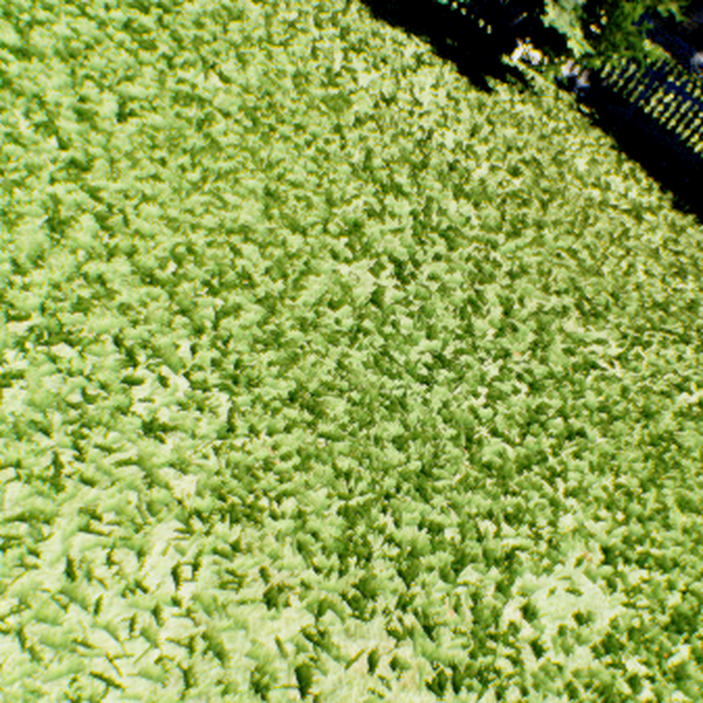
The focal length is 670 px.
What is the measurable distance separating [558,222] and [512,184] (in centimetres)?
69

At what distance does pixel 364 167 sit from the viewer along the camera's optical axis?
5913 mm

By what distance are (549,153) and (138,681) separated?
8.34 m

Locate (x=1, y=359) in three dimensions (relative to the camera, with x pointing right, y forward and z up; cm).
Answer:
(-143, 295, -4)

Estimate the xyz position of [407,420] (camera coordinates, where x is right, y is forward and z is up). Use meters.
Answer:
(0.33, 3.75, -0.39)

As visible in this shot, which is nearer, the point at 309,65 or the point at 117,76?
the point at 117,76

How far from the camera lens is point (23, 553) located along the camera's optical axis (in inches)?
94.6

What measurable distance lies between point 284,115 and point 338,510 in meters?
3.88

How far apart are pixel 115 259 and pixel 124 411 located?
1022 millimetres

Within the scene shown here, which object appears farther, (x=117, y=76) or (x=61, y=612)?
(x=117, y=76)

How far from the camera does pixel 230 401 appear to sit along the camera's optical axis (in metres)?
3.36

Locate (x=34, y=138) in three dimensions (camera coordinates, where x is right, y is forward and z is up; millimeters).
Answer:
(-1798, 4133, 1219)

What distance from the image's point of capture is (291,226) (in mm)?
4650

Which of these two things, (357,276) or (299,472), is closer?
(299,472)

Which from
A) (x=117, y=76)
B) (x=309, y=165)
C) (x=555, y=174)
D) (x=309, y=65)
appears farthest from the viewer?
(x=555, y=174)

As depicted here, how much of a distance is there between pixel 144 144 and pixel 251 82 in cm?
188

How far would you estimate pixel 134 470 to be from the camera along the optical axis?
2864mm

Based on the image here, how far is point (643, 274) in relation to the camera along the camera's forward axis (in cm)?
744

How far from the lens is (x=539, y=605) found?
325 centimetres

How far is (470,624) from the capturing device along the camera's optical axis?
299cm

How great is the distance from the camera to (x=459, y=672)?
2746 millimetres

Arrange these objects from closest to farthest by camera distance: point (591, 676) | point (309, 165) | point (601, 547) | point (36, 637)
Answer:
point (36, 637) → point (591, 676) → point (601, 547) → point (309, 165)

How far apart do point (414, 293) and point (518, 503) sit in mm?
1798
